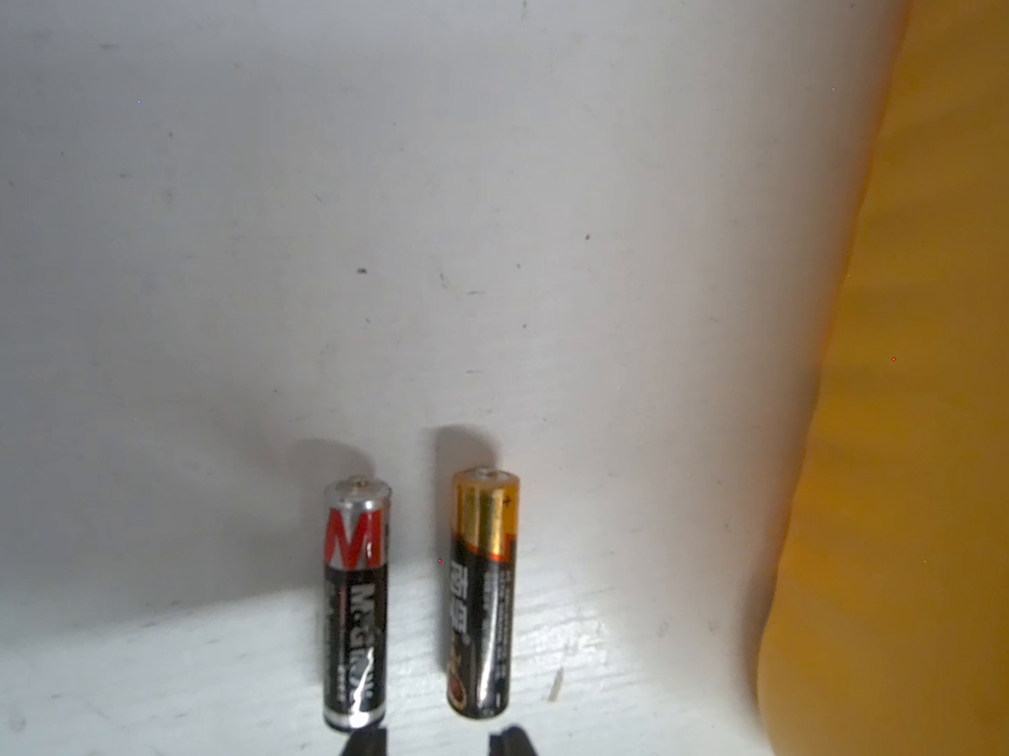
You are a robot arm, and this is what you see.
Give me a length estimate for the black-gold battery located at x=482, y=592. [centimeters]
5

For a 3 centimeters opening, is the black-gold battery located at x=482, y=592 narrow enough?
yes

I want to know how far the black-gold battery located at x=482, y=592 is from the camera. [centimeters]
12

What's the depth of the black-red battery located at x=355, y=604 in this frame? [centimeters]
11

